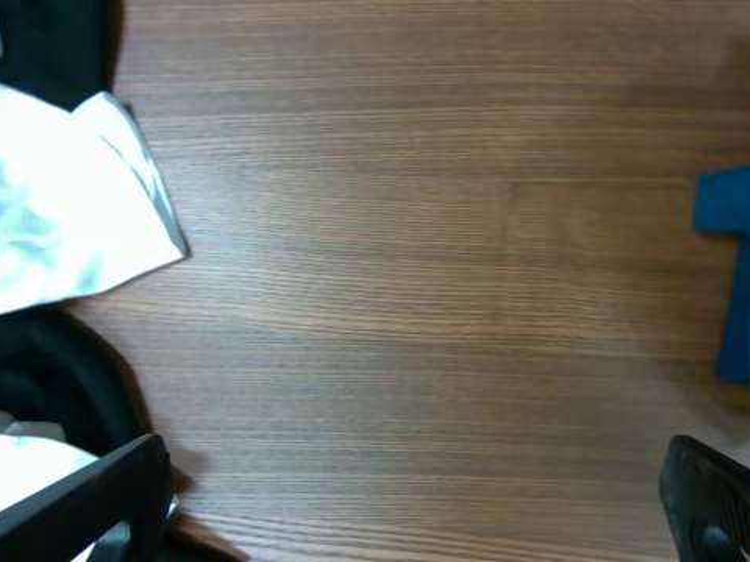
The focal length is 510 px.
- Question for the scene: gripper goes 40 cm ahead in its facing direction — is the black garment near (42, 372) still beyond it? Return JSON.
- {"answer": false}
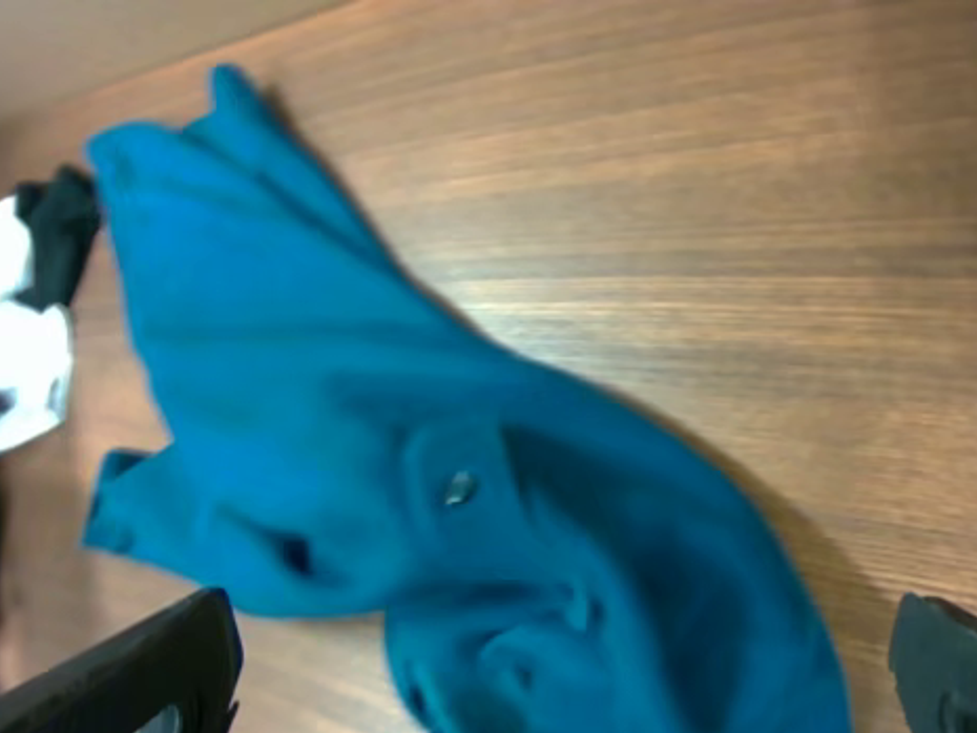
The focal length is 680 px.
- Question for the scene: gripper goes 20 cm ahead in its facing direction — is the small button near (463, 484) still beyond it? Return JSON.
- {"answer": false}
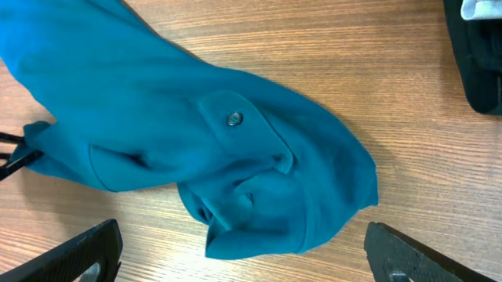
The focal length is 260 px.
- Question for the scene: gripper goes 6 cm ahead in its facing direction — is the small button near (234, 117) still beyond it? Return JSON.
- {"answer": true}
